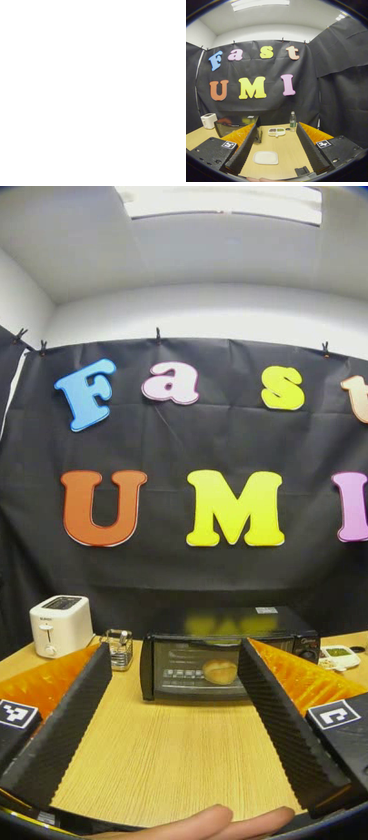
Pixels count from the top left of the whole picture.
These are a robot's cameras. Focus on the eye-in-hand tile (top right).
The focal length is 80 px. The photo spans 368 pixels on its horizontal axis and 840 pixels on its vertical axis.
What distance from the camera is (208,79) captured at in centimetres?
87.4

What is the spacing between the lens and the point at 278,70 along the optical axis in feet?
3.51

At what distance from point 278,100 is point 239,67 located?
2.432ft

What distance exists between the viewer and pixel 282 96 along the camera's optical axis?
3.302 ft

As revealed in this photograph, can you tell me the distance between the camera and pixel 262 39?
45.47 inches

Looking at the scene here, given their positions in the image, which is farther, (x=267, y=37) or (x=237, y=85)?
(x=267, y=37)

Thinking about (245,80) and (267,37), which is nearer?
(245,80)

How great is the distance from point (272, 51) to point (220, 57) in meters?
0.83

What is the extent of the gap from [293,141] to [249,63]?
45.25 inches

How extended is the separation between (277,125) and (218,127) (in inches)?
23.69

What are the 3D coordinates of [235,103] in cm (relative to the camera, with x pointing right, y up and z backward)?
(-53.2, -18.3, -93.0)

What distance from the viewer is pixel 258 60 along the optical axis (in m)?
1.06

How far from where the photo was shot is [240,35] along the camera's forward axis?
1.09 metres

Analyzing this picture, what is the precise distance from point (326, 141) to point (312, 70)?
3.925ft

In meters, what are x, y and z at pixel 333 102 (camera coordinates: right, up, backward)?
(0.640, -0.144, -0.756)

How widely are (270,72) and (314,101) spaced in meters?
0.74

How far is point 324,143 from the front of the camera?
0.06m

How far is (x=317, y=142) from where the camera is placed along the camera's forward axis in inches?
2.70

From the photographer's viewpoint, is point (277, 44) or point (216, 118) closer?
point (216, 118)

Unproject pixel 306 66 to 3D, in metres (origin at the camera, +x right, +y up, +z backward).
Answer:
(0.444, 0.410, -1.109)

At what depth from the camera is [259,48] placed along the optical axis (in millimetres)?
1090
